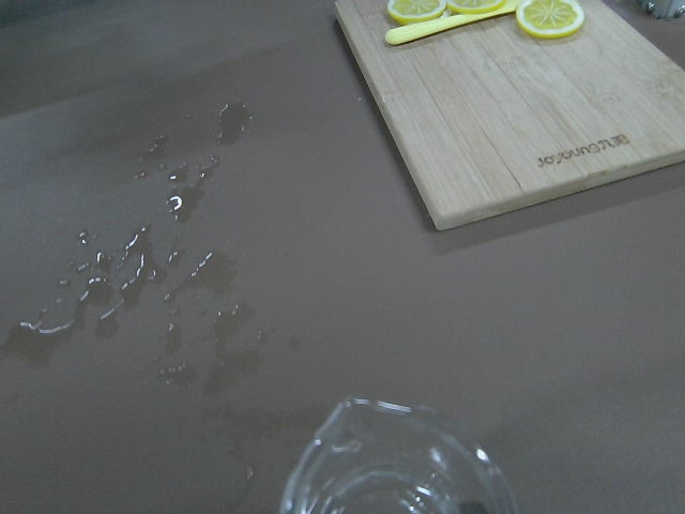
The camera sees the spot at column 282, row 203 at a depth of 40.1 centimetres.
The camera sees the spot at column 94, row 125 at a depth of 50.1 centimetres.
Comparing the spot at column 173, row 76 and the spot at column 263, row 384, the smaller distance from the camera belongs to the spot at column 263, row 384.
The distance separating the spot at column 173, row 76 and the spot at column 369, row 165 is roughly 26.5 centimetres.
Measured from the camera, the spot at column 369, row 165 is 41.2 centimetres away.
